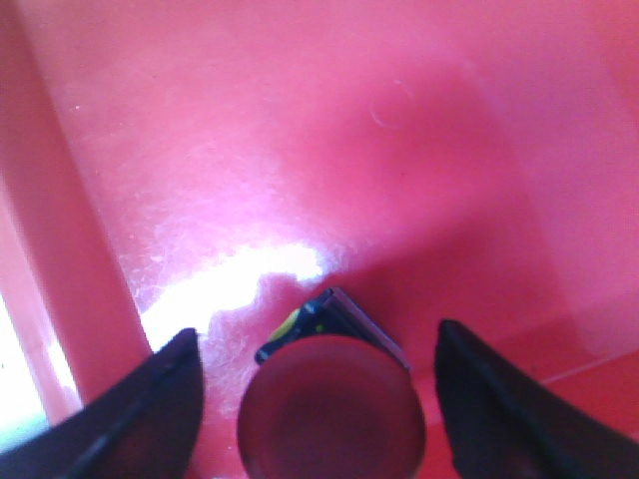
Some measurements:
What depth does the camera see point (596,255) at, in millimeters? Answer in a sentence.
I'd estimate 169 millimeters.

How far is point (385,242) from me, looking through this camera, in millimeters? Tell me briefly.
Around 174 millimeters.

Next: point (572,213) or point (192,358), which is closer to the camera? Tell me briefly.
Should be point (192,358).

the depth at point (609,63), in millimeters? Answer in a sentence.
That's 169 millimeters.

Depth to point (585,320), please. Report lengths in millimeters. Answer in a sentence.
It's roughly 169 millimeters from the lens.

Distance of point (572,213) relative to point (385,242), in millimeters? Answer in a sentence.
It's about 64 millimeters.

